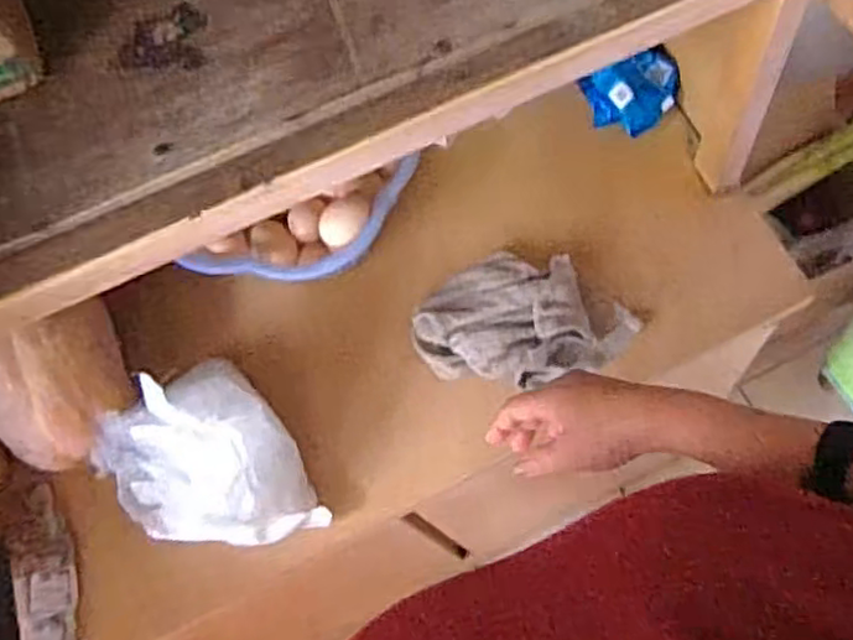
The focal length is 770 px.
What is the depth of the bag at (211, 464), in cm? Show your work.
Endpoints: (90, 457), (302, 457)
Physical size ≈ 18.4 cm
Apparent size = 302 - 90 = 212 px
Distance from the camera = focal length · physical size / apparent size = 770 · 18.4 / 212 = 66.8 cm
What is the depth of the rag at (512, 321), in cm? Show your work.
Endpoints: (411, 318), (642, 324)
Physical size ≈ 22.7 cm
Apparent size = √((642 - 411)² + (324 - 318)²) = 231 px
Distance from the camera = focal length · physical size / apparent size = 770 · 22.7 / 231 = 75.7 cm
